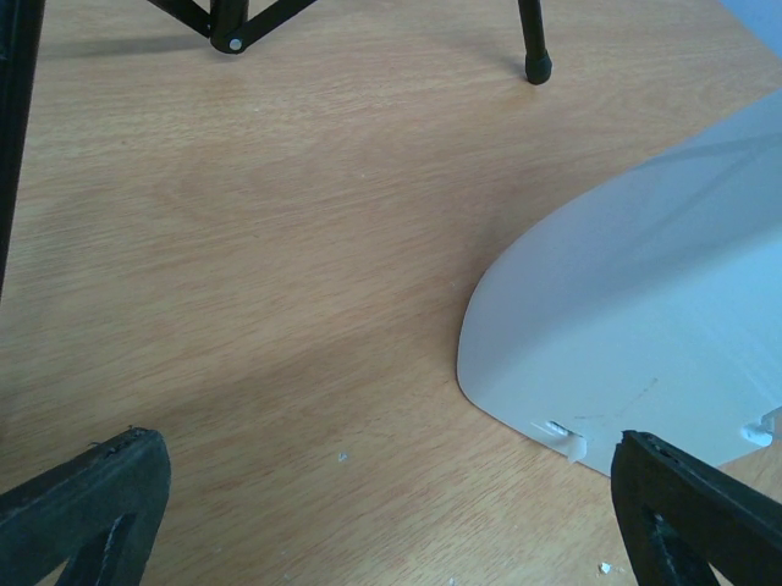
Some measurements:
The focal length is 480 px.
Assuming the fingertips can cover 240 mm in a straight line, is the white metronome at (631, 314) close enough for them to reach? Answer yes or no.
yes
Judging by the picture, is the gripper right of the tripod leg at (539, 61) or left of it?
left
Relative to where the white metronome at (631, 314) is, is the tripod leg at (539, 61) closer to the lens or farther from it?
farther
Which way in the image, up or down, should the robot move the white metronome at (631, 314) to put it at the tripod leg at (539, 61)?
up
